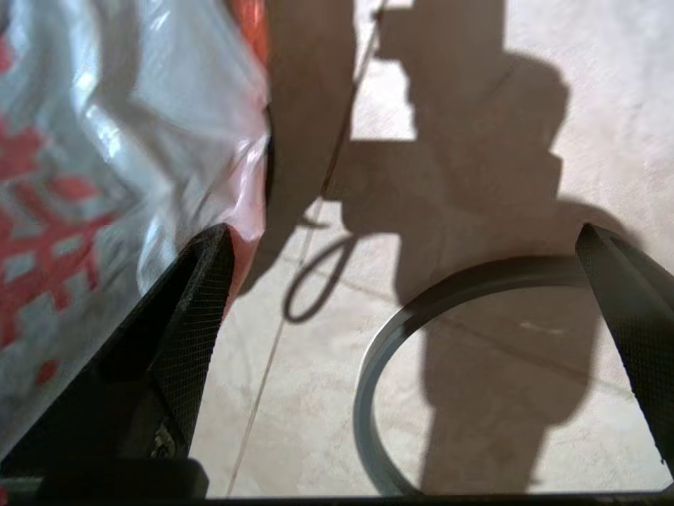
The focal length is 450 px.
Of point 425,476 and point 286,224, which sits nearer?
point 286,224

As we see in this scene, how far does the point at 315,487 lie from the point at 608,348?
0.266m

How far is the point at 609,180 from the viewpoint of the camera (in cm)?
24.1

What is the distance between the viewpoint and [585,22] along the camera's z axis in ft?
0.710

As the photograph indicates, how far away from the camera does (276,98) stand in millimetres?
268

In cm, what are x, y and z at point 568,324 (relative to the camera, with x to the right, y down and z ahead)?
(15.0, 4.6, 28.0)

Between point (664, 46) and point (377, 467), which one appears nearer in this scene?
point (664, 46)

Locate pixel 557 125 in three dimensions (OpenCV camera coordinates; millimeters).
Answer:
(121, -70, 237)

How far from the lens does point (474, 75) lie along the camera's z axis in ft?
0.782

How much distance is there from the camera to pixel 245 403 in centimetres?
36.7

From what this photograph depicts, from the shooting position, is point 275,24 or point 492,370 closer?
point 275,24

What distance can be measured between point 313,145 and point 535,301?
17.0 cm

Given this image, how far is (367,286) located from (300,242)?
0.053 m

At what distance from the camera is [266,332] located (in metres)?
0.335

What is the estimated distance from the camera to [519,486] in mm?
342

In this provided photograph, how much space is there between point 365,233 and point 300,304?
72 mm

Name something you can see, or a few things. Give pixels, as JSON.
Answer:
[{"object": "hoop", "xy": [373, 365]}]

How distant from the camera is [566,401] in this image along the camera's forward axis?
0.301 meters
